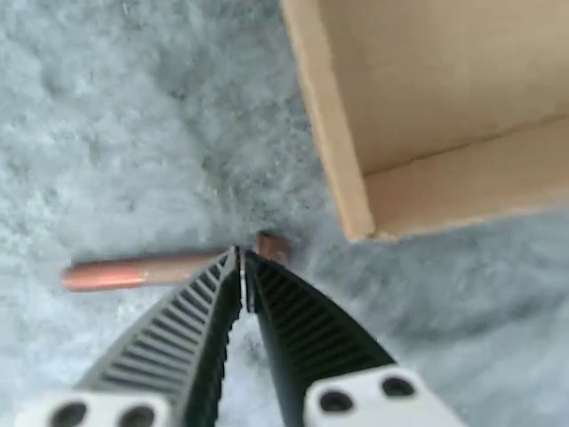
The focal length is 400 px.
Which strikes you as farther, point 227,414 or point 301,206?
point 227,414

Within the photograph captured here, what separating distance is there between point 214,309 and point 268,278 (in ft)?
0.064

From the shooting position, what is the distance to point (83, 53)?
0.358 feet

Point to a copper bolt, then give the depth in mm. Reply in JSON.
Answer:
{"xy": [142, 271], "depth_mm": 137}

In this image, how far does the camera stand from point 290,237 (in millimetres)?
135

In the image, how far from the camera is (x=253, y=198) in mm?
130

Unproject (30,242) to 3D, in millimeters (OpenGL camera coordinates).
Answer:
(-84, -9, -133)

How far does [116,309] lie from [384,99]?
0.115 meters

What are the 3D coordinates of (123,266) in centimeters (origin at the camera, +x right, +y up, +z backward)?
(-5.5, -1.7, -13.7)

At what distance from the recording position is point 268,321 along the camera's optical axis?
10.0 centimetres

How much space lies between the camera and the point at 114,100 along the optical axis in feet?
0.376

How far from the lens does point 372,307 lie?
0.475 feet

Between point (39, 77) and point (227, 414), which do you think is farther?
point (227, 414)

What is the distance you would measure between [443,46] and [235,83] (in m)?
0.060

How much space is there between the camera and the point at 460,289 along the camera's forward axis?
0.139 m

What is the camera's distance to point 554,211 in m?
0.123

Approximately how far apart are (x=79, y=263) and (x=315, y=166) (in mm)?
87

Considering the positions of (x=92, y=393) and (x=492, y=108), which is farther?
(x=492, y=108)
